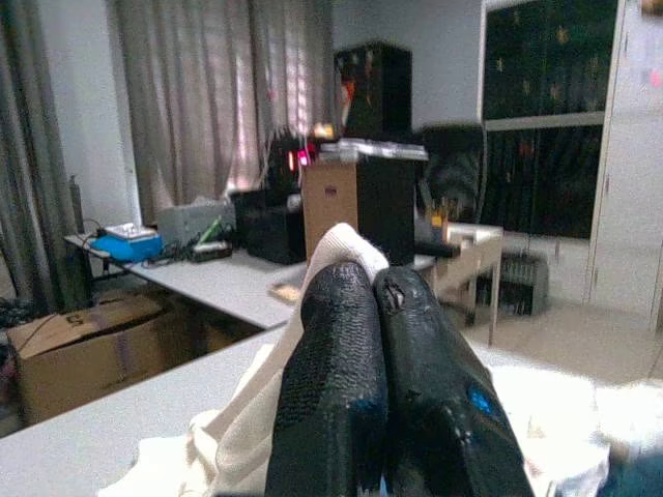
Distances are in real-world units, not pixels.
### Measure the spot at pixel (420, 323) to the spot at pixel (132, 464), straight line. A rough figure will do.
0.53 meters.

### Measure the spot at pixel (224, 308) to the spot at pixel (352, 171), straight line. A rough figure will do.
0.45 meters.

### Measure the spot at pixel (535, 461) to the spot at pixel (615, 436), straight line. A rough figure will do.
0.09 meters.

### is the spot at pixel (224, 308) more distant from the lens than the spot at pixel (366, 333)
Yes or no?
Yes.

### please estimate depth for the spot at pixel (420, 323)
A rough figure will do.
0.07 meters.

### Which has the larger depth value, the spot at pixel (615, 436) or the spot at pixel (352, 171)?
The spot at pixel (352, 171).

